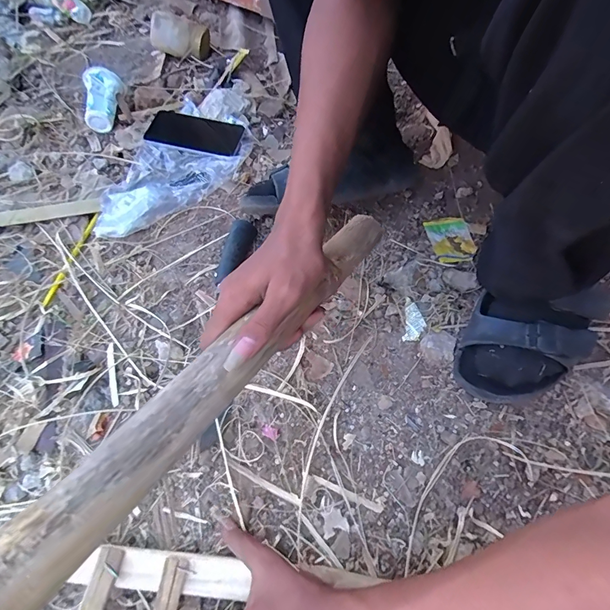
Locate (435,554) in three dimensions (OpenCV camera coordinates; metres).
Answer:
(0.117, 0.222, 0.334)

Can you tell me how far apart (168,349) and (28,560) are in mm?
272

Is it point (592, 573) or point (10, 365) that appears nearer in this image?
point (592, 573)

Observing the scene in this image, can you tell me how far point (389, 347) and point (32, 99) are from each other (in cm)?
83.0

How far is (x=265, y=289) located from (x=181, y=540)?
0.255 m

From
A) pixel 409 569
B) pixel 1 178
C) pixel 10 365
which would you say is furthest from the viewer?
pixel 1 178

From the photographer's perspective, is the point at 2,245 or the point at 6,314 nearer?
the point at 6,314

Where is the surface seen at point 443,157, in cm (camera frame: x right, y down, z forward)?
(21.3, -22.7, 57.0)

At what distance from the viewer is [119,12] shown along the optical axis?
3.008 ft

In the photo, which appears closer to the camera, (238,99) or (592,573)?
(592,573)

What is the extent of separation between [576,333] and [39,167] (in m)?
0.798

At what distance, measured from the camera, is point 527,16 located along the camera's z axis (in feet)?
1.030

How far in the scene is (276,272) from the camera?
10.92 inches

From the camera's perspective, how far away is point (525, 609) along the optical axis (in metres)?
0.202

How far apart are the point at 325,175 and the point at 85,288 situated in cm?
37.2

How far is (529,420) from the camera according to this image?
0.389 metres

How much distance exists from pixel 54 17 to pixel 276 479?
1.158 m

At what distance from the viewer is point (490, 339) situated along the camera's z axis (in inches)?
15.52

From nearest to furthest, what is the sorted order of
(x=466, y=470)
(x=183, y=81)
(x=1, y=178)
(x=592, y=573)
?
(x=592, y=573) < (x=466, y=470) < (x=1, y=178) < (x=183, y=81)

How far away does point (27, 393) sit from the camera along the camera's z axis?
0.416 meters

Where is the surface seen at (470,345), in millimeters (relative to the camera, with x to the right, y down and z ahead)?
(180, 44, 405)

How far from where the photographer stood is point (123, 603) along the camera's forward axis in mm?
327

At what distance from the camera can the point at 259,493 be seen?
0.365 m
